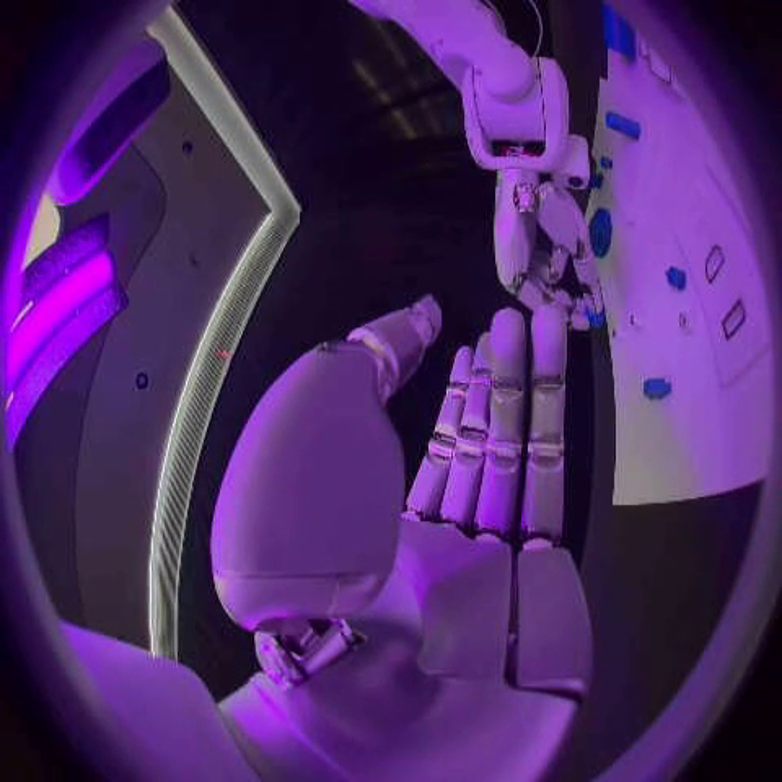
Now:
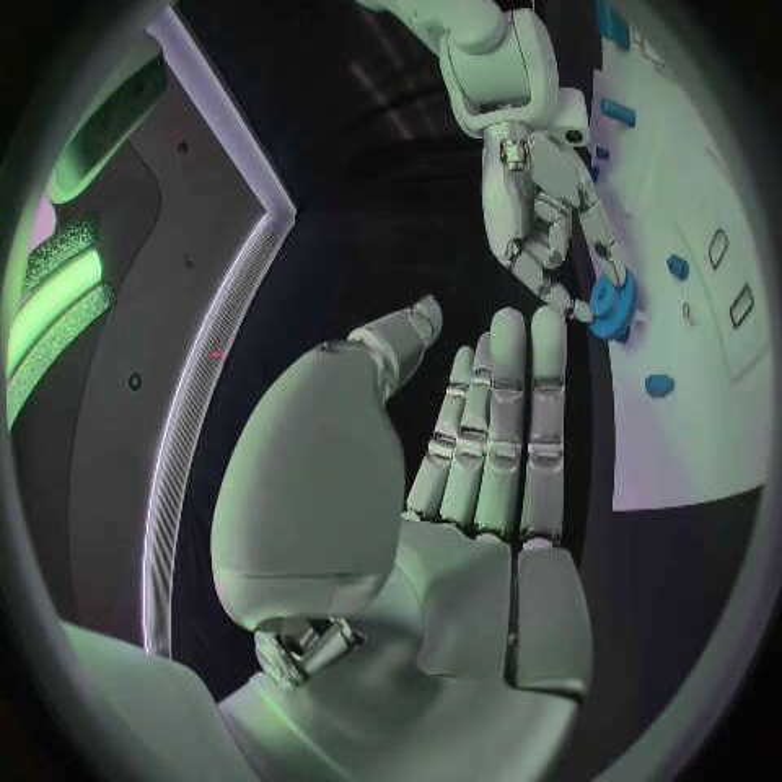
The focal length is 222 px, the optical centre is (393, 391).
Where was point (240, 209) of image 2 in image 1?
[244, 208]
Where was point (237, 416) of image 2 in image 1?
[243, 414]
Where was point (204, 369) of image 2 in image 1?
[211, 367]
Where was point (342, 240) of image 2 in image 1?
[347, 240]
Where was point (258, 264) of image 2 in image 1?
[262, 264]
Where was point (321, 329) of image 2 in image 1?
[323, 329]
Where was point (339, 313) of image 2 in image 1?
[341, 313]
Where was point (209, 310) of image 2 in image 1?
[214, 309]
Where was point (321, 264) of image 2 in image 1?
[326, 264]
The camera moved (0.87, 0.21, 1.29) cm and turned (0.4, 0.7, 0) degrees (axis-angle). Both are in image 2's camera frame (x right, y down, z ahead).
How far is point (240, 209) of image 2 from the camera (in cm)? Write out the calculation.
In image 1: (244, 208)
Lens distortion: too large to triangulate
Depth: about 107.9 cm
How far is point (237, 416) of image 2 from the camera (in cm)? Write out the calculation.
In image 1: (243, 414)
Lens distortion: too large to triangulate
Depth: about 90.1 cm
